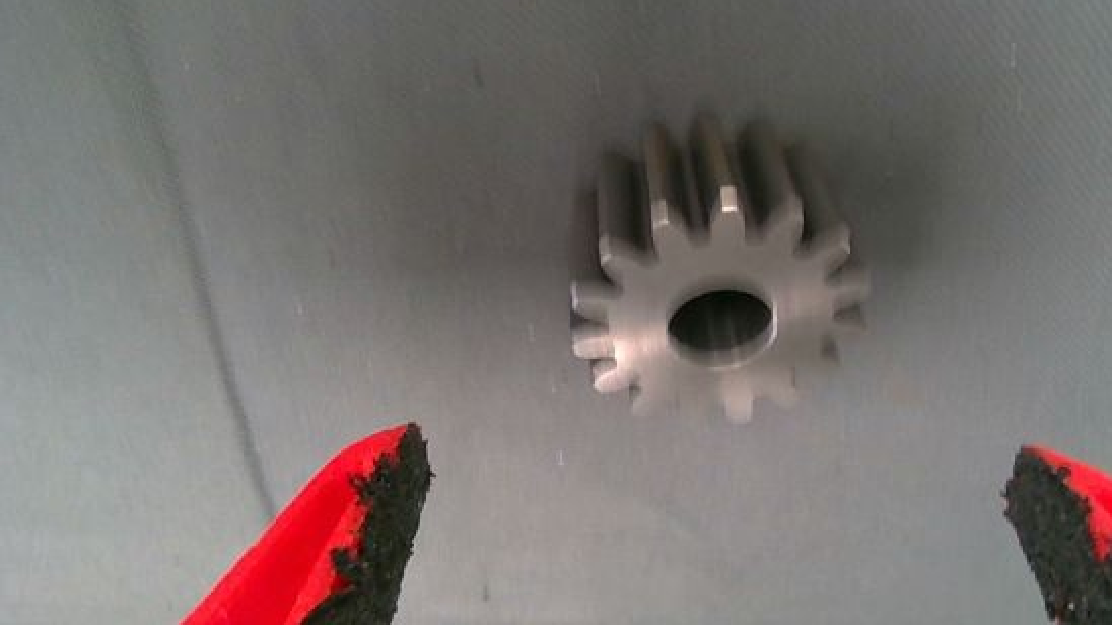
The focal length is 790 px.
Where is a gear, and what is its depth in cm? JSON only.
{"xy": [719, 272], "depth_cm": 10.0}
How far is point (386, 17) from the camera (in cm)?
10.2
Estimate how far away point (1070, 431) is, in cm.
16.9
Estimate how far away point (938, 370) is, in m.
0.154
